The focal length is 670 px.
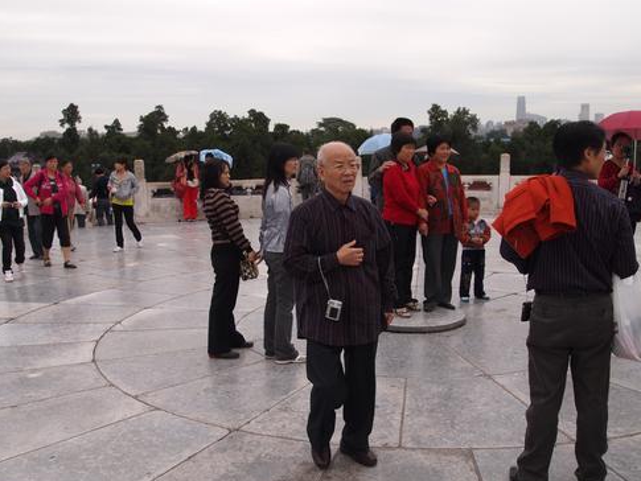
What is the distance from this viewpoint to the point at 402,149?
20.3ft

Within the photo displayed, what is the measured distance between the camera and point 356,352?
12.1 ft

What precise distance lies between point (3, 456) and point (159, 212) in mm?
15280

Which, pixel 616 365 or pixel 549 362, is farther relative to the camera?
pixel 616 365

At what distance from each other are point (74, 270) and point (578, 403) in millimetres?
8791

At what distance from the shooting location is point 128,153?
61242 millimetres

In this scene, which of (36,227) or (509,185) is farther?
(509,185)

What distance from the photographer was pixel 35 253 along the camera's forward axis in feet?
38.8

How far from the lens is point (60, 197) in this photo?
410 inches

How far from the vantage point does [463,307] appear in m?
7.40

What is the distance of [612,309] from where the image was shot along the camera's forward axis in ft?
10.7

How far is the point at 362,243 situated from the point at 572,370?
126 centimetres

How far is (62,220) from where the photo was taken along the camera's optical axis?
409 inches

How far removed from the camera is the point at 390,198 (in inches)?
250

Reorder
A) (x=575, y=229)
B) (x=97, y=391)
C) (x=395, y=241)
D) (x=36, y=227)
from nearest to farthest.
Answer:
(x=575, y=229), (x=97, y=391), (x=395, y=241), (x=36, y=227)

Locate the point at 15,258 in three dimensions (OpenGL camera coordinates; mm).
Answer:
(-5014, -295, -10997)

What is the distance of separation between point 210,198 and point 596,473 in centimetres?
347

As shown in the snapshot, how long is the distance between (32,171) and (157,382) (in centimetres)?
763

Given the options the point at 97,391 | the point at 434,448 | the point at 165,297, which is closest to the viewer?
the point at 434,448

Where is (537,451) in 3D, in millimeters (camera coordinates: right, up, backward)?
(1092, -1062, -3350)

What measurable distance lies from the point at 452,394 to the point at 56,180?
7918mm

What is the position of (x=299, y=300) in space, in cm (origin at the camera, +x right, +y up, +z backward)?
(-12, -34, -383)

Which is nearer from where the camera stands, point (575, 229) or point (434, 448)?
point (575, 229)
